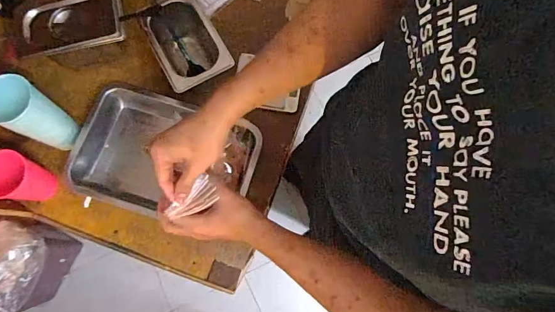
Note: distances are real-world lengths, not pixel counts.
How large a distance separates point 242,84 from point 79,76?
17.82 inches

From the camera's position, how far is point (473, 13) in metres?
0.216

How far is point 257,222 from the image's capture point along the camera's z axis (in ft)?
1.589

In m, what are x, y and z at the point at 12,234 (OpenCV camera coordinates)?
(-0.754, 0.223, 0.988)

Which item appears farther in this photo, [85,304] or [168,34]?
[85,304]

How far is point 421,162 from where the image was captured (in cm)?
28.1

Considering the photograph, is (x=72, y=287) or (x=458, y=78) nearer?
(x=458, y=78)

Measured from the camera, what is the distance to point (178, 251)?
2.049ft

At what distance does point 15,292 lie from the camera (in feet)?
3.210

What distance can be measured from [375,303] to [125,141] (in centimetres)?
51.9

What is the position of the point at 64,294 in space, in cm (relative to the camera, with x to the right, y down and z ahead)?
(-88.1, 57.2, 144.6)

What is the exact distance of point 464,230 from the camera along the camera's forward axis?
0.224 m

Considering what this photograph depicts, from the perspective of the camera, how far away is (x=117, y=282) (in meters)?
1.620

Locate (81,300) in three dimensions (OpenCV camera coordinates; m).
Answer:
(-0.823, 0.607, 1.471)

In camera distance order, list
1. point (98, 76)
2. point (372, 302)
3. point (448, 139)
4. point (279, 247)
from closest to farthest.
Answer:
point (448, 139), point (372, 302), point (279, 247), point (98, 76)

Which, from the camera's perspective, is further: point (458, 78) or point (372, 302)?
point (372, 302)

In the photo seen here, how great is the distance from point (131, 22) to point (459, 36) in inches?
21.98

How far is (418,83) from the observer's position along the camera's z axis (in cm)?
28.2

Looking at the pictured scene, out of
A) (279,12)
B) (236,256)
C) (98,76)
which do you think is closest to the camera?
(236,256)

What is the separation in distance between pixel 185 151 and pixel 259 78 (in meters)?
0.122

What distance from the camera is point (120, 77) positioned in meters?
0.710

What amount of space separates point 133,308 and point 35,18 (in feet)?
4.410

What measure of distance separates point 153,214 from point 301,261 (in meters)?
0.284
